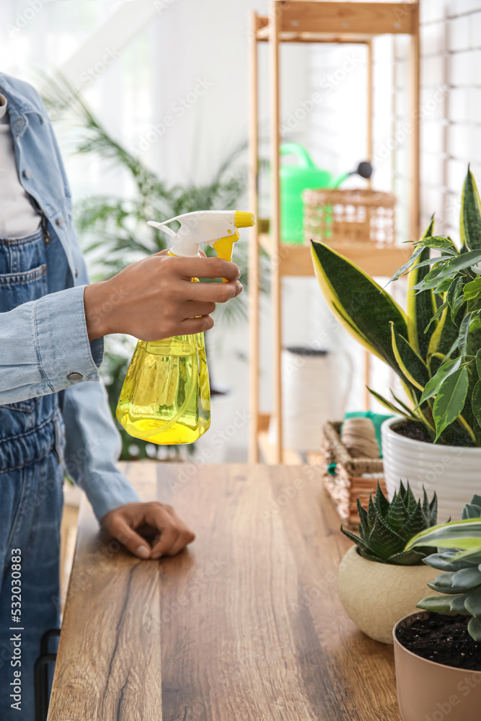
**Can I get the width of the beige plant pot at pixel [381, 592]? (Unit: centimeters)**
Something like 10.0 centimeters.

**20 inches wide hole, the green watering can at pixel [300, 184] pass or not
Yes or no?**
yes

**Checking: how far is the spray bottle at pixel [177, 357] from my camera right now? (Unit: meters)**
Somewhere near 1.117 meters.

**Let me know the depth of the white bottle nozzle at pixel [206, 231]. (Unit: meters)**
It's roughly 1.046 meters from the lens.

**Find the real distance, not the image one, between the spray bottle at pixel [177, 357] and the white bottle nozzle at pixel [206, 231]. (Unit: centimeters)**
Close to 14.4 centimeters.

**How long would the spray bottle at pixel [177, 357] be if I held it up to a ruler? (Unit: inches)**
It comes to about 9.6 inches.

